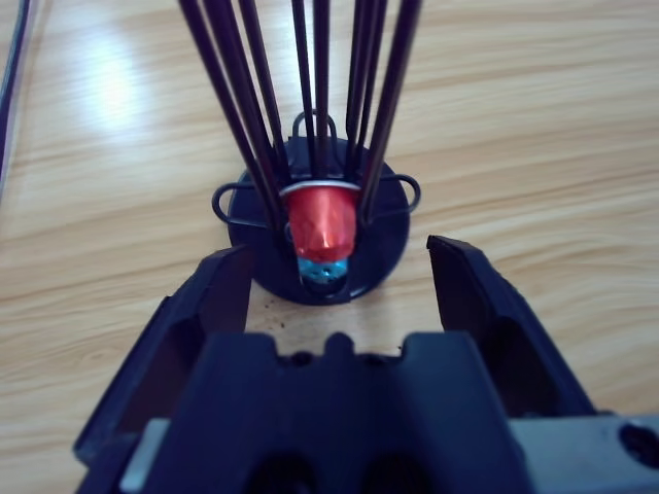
Input: Is pixel column 532, row 205 farther from the camera than the red capsule at column 320, row 220, or is it the other way around? Answer in JSON.
Output: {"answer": "pixel column 532, row 205"}
Input: How much distance separates the camera from pixel column 517, row 113 (cm)? Answer in JSON.
Output: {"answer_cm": 22.3}
Input: What depth does the camera see pixel column 425, row 318 at (cm)? Answer in JSON.
Output: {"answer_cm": 18.0}
Input: Pixel column 638, row 277 is how far from the camera (cm)? Answer in JSON.
Output: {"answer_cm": 19.2}
Input: So how far away from us is pixel column 36, row 26 in this picture (cm)? Answer in JSON.
Output: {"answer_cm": 22.8}
Input: Of pixel column 216, row 193 and pixel column 415, row 39, which sits deeper in the scene? Answer in JSON.
Output: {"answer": "pixel column 415, row 39"}
